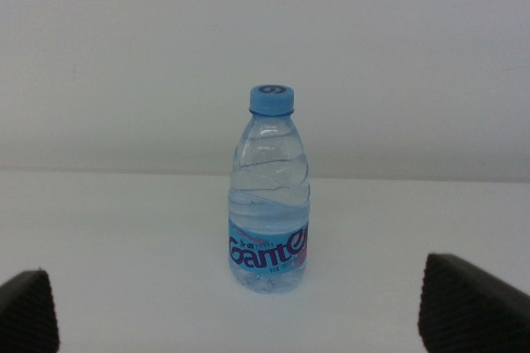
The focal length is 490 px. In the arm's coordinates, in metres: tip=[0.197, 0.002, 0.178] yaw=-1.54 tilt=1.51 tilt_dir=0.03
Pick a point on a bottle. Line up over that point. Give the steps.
Bottle: at (270, 188)
Where the gripper would land: below the picture
Error right in the picture: about 0.030 m
Error up in the picture: about 0.221 m
Picture right, in the arm's axes = (cos(yaw), sin(yaw)) = (cos(-1.54), sin(-1.54)) = (0.031, -1.000)
Picture up, in the arm's axes = (-sin(yaw), cos(yaw)) = (1.000, 0.031)
Move = error right * picture right + error up * picture up = 0.030 * (0.031, -1.000) + 0.221 * (1.000, 0.031) = (0.222, -0.023) m
Target = tip + move = (0.197, 0.002) + (0.222, -0.023) = (0.419, -0.021) m
Distance to move = sqrt(0.222^2 + (-0.023)^2) = 0.223 m
Already lined up (within 0.02 m)? 0.223 >= 0.02, so no
